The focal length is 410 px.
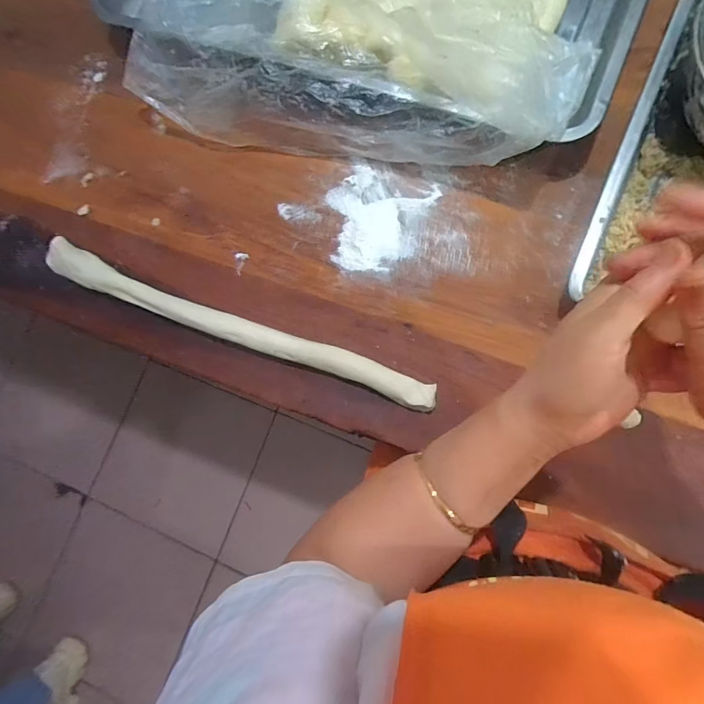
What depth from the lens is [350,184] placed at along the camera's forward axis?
45.6 centimetres

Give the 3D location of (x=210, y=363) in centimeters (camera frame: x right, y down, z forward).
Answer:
(-15.0, 1.2, 43.6)

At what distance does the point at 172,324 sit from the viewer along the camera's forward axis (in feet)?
1.47

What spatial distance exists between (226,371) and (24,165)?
35.9 cm

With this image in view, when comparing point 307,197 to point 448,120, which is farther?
point 307,197

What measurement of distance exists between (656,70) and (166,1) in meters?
0.48

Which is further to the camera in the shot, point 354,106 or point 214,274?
point 214,274

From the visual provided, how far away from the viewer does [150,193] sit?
18.94 inches

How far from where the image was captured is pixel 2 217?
0.49 m

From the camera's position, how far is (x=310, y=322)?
439mm

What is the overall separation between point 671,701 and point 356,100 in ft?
1.54

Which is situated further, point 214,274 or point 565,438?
point 214,274

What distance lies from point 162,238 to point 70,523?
1.17 meters

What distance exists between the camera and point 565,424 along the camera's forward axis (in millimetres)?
238

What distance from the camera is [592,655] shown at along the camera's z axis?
6.13 inches

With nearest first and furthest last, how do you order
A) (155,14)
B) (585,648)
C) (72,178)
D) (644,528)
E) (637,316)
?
(585,648) → (637,316) → (644,528) → (155,14) → (72,178)

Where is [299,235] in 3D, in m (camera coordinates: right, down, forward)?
(-0.058, -0.128, 0.456)

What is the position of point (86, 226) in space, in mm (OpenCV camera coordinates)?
(-304, -145, 473)

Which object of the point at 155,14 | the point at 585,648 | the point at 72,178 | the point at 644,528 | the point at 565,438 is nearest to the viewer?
the point at 585,648

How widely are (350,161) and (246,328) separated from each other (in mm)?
220

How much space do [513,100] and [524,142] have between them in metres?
0.04

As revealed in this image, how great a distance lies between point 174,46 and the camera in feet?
1.47

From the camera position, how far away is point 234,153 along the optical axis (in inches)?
18.87
